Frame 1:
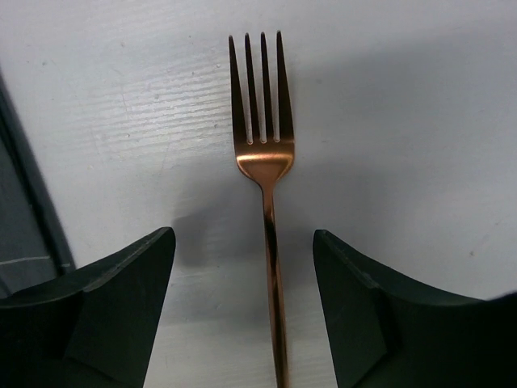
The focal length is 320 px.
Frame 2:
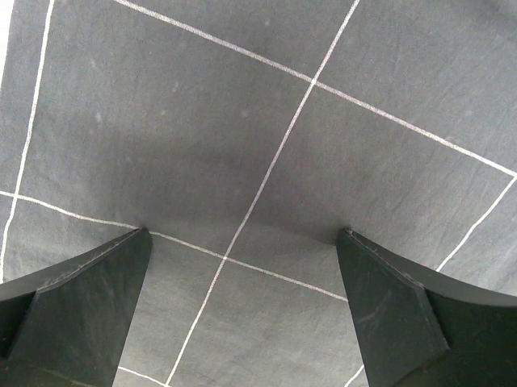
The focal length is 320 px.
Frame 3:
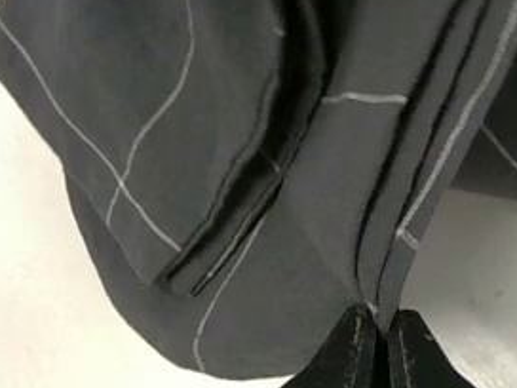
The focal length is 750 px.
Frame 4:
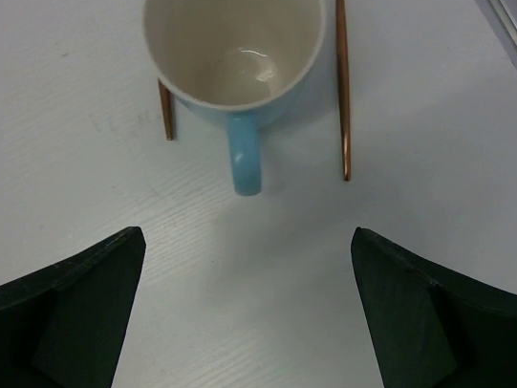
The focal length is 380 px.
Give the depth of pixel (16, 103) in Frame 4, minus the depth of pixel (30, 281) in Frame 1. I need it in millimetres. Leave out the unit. 103
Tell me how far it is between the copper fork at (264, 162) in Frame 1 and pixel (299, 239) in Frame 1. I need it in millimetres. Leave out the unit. 42
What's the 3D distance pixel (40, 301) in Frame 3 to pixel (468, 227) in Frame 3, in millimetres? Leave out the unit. 162
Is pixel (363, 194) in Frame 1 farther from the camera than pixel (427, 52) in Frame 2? yes
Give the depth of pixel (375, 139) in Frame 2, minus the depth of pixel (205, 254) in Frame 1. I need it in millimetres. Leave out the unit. -28
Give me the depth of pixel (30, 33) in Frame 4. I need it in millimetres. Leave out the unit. 262
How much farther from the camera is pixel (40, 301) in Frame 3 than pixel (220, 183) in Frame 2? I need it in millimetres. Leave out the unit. 156
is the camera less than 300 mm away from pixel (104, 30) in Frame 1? yes
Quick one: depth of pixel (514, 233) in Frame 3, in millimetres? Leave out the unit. 214
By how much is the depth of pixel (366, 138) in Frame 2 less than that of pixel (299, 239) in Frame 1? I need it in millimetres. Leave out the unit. 25
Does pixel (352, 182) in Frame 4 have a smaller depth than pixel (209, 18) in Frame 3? no
